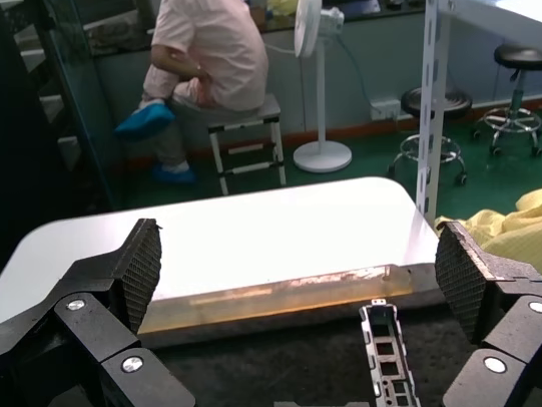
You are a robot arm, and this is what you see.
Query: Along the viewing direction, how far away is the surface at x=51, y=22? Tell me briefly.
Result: In this image, the depth of the surface at x=51, y=22 is roughly 1.49 metres.
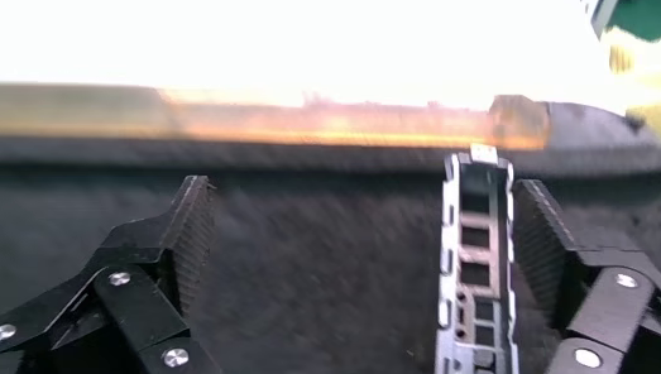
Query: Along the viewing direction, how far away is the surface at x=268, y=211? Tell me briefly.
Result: In this image, the depth of the surface at x=268, y=211 is roughly 0.29 metres.
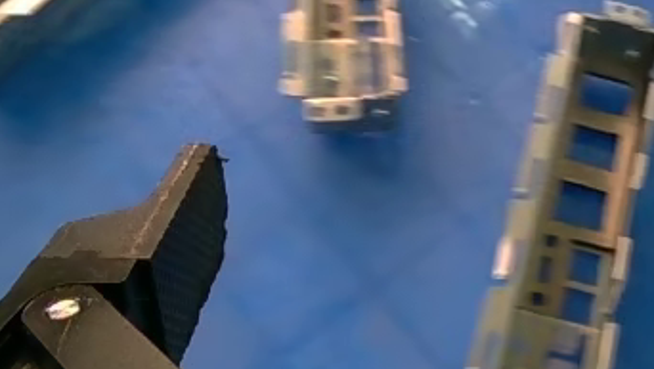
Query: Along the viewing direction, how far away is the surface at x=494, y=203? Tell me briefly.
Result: In this image, the depth of the surface at x=494, y=203 is roughly 0.25 metres.
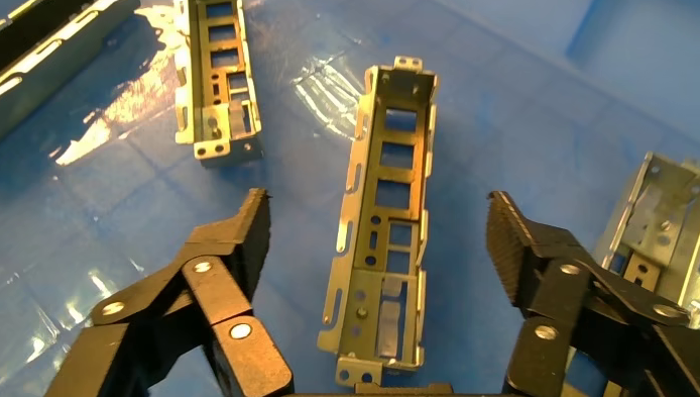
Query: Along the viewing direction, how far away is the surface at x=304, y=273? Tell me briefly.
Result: In this image, the depth of the surface at x=304, y=273 is roughly 0.18 metres.
